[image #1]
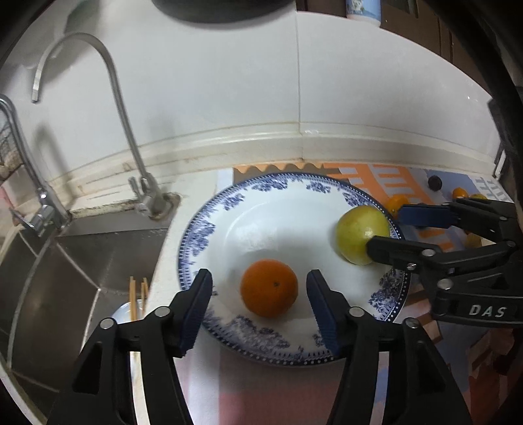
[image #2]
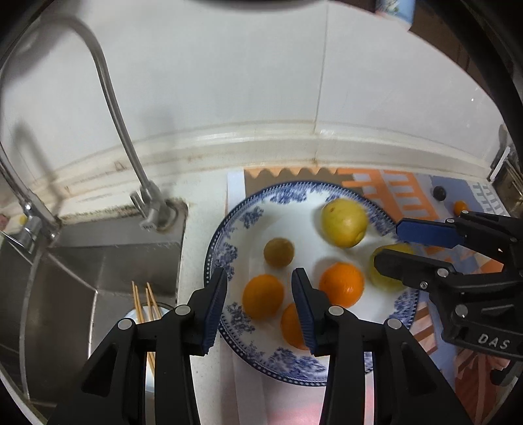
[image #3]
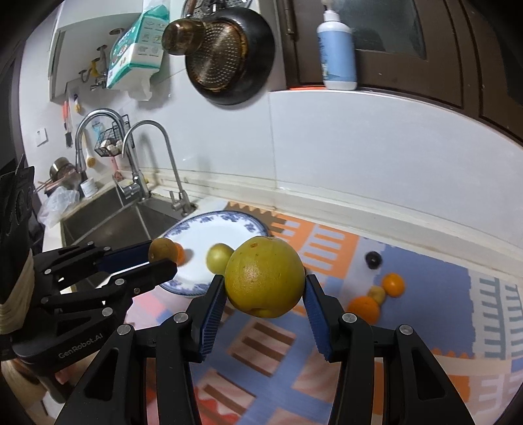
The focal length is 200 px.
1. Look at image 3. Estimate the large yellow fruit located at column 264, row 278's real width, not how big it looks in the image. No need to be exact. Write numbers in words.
Five centimetres
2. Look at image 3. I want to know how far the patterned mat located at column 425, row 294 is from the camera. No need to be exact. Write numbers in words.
Twenty-one centimetres
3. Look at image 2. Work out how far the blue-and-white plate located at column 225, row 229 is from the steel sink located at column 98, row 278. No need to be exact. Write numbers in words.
Thirty-three centimetres
